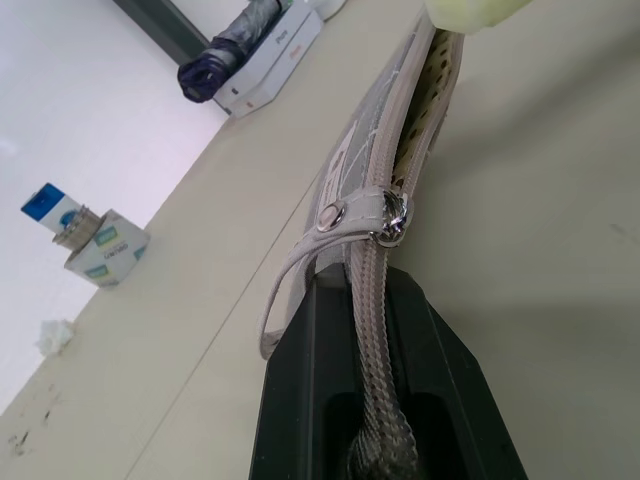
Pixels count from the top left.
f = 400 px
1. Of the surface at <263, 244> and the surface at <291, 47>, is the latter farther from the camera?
Yes
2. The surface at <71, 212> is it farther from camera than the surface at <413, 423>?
Yes
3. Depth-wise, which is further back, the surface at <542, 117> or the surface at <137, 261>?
The surface at <137, 261>
